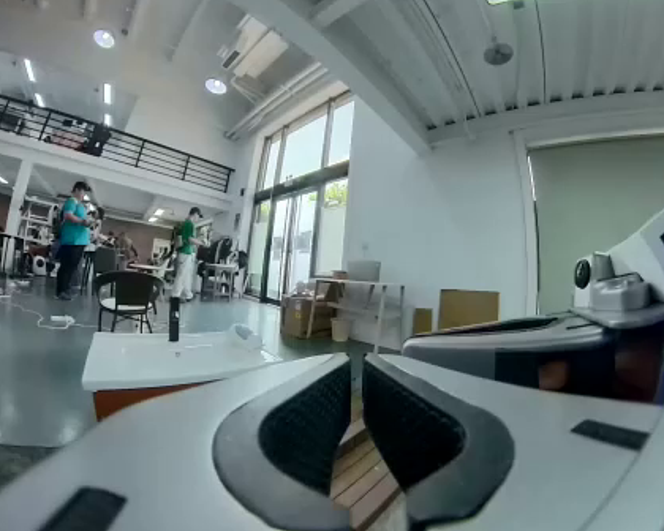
- line length the sink seen at (184,357) to the surface at (377,218): 2.7 m.
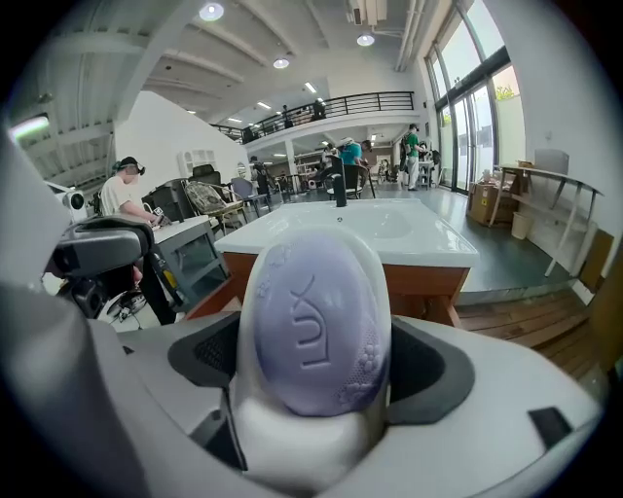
- line length the surface at (350,110) to the surface at (391,204): 6.4 m.
